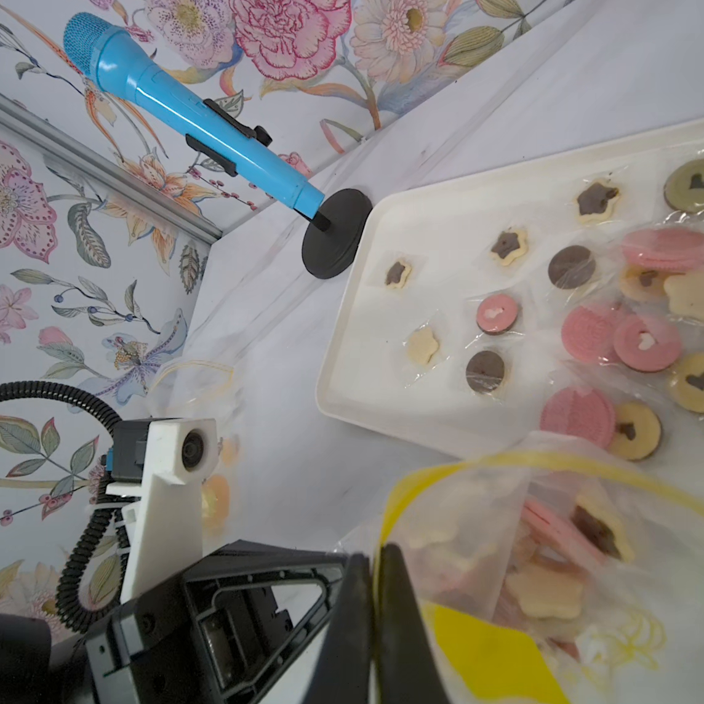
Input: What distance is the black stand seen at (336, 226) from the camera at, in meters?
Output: 0.502 meters.
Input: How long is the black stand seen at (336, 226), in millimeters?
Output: 110 millimeters.
